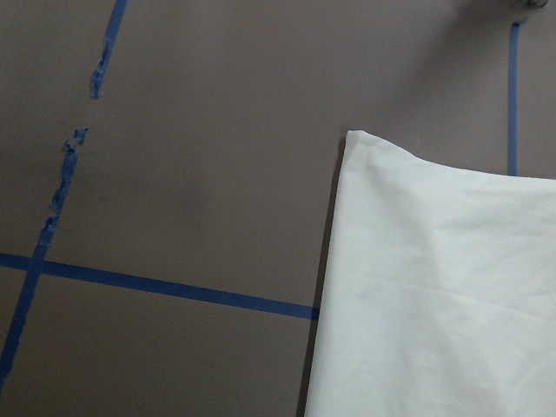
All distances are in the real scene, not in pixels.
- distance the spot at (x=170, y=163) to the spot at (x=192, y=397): 0.184 meters.
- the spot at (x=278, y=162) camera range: 0.357 meters.
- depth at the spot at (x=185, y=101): 0.355 meters.
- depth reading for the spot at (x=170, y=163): 0.339 meters.
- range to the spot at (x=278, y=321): 0.323 meters.
